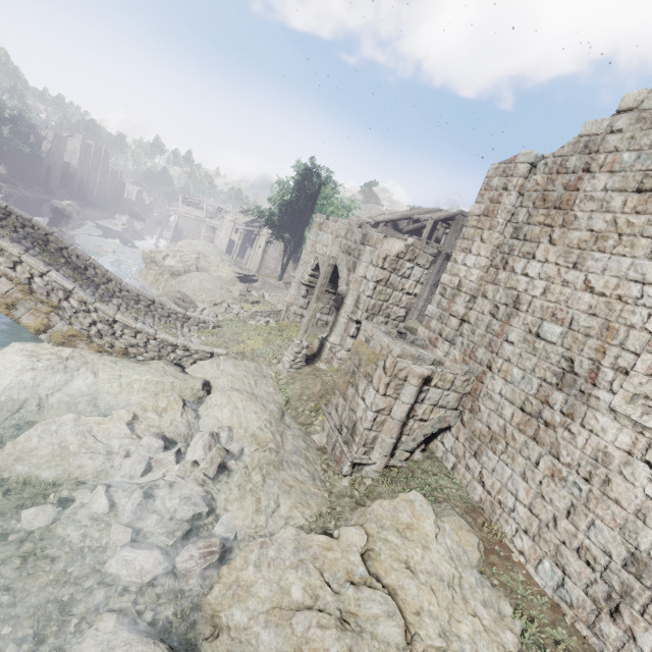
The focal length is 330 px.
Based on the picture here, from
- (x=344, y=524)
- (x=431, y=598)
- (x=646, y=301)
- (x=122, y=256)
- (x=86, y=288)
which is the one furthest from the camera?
(x=122, y=256)

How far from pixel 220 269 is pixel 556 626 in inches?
1136

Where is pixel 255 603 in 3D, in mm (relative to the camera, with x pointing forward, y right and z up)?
(4516, -981, -3845)

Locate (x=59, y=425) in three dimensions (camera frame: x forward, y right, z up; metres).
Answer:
(7.84, -6.40, -2.39)

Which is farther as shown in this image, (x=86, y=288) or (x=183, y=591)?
(x=86, y=288)

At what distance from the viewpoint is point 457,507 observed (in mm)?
7750

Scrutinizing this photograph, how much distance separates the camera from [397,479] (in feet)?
27.7

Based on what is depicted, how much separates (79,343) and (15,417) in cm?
287

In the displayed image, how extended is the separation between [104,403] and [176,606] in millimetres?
6244

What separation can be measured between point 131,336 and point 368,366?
28.0ft

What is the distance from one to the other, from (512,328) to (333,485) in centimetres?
597

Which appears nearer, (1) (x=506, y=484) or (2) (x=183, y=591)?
(2) (x=183, y=591)

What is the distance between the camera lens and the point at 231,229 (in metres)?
53.1

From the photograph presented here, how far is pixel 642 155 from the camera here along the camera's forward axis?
21.4 ft

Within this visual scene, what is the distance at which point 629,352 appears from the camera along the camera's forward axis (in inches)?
239

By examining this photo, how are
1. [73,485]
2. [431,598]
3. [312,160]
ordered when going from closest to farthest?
[431,598], [73,485], [312,160]

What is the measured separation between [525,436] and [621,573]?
254 cm

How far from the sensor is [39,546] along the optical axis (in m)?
5.90

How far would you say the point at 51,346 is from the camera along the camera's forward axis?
10.6m

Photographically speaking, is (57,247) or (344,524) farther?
(57,247)

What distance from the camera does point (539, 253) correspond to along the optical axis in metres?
7.92

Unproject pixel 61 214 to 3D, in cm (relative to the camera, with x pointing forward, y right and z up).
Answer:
(4072, -3302, 1393)

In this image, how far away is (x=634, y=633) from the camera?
202 inches
